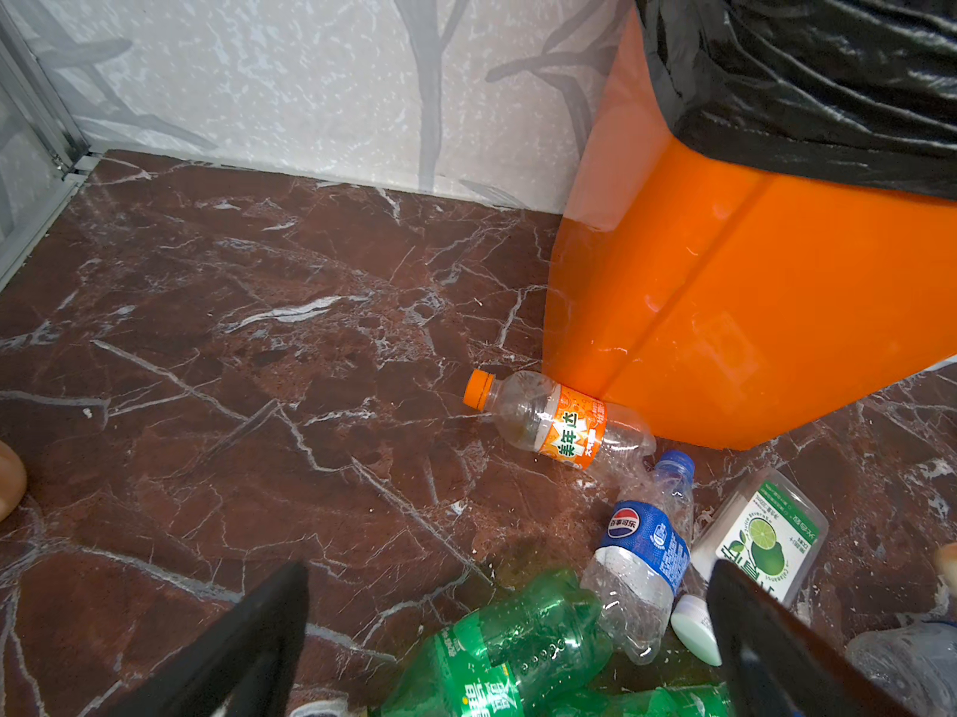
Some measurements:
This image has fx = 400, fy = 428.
(1) Seen from the reverse side of a transparent slide of this photo, which side of the blue cap at x=674, y=459 is the lime-labelled bottle at x=527, y=648 on: right or left?
Solution: right
(2) If the blue cap at x=674, y=459 is ranked as less distant from the camera than the lime-labelled bottle at x=527, y=648, is that ranking wrong or correct?
Solution: wrong
(3) Would an on-camera flash light the blue cap at x=674, y=459 less strongly than the lime-labelled bottle at x=527, y=648?
Solution: yes
(4) Would the test x > width / 2 evaluate to true for the bin at x=750, y=294?
Solution: yes
(5) To get the lime-labelled bottle at x=527, y=648 sliding away from the blue cap at x=674, y=459, which side of it do I hit, left or right, camera view?
Solution: right
